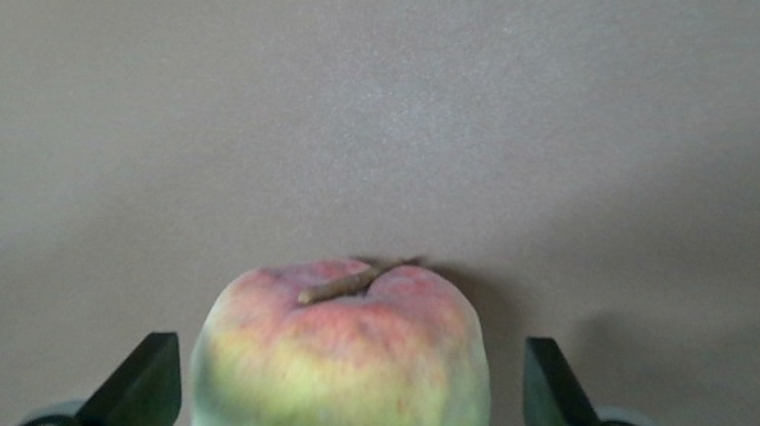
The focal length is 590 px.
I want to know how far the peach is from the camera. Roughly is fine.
13 centimeters

